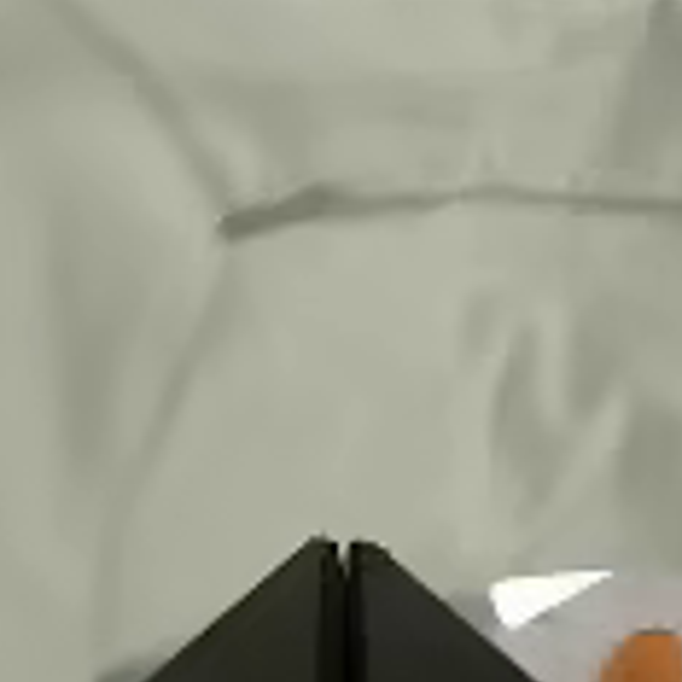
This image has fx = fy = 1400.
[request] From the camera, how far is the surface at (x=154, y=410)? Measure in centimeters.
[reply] Around 26.3 cm.
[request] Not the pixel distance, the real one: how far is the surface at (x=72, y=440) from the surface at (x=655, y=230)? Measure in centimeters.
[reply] It's about 15.8 cm.
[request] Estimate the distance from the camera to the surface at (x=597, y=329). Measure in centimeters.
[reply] The camera is 33.2 cm from the surface at (x=597, y=329).
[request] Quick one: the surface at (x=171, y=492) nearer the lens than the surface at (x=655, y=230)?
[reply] Yes.
